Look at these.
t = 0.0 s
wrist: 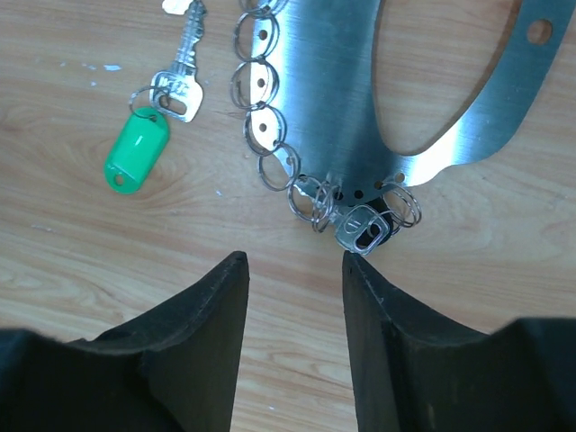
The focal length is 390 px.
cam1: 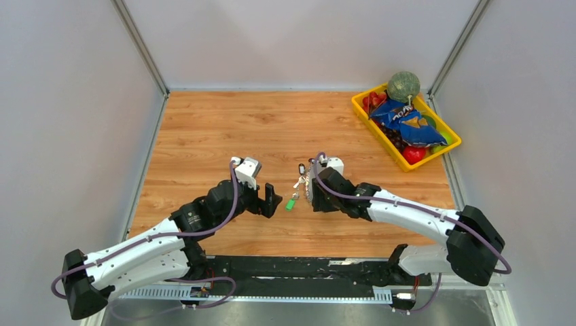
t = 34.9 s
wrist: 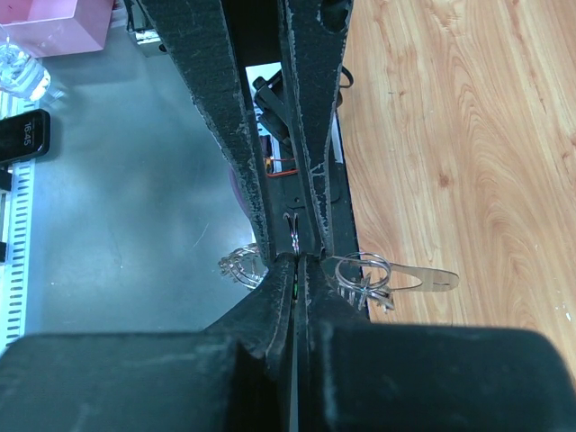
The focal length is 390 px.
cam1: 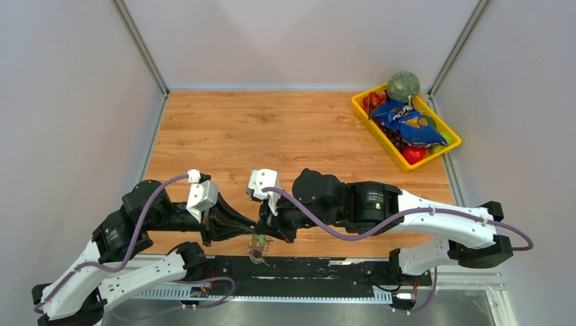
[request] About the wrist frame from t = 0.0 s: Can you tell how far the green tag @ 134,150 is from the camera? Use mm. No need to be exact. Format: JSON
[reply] {"answer_mm": 191}
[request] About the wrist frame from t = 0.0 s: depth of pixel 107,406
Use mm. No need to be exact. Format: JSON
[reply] {"answer_mm": 48}
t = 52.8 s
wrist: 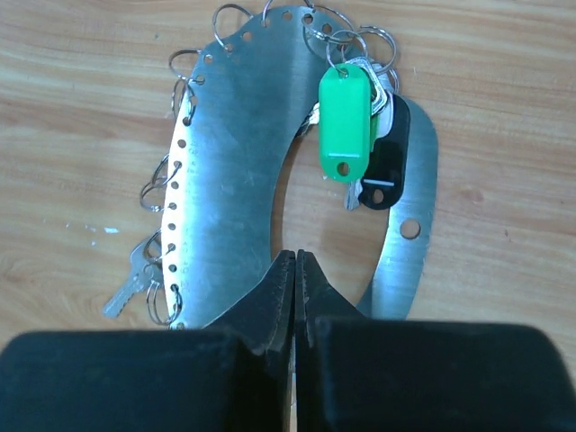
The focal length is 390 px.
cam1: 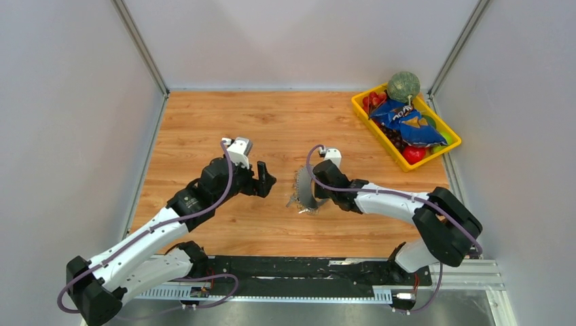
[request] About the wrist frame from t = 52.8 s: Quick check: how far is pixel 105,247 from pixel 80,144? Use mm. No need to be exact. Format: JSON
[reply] {"answer_mm": 55}
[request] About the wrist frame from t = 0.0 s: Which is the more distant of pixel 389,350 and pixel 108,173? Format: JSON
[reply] {"answer": "pixel 108,173"}
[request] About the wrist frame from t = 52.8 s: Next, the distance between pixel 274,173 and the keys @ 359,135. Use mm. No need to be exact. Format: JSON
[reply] {"answer_mm": 41}
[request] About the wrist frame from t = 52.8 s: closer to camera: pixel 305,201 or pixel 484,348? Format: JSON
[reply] {"answer": "pixel 484,348"}
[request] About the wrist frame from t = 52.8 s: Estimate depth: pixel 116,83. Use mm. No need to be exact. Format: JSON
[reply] {"answer_mm": 193}
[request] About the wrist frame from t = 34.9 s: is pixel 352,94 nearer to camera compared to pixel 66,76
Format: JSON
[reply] {"answer": true}
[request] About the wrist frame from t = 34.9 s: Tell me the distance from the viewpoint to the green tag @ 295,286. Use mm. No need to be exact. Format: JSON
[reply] {"answer_mm": 106}
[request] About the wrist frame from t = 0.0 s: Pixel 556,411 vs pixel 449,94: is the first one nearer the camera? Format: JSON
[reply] {"answer": true}
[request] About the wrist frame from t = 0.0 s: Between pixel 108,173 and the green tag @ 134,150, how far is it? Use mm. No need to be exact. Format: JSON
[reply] {"answer_mm": 22}
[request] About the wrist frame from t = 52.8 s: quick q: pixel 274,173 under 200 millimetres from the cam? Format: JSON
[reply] {"answer": true}
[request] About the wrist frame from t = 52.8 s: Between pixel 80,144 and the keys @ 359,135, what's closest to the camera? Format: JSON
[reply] {"answer": "keys @ 359,135"}
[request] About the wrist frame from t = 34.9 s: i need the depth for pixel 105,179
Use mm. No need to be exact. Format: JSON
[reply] {"answer_mm": 566}
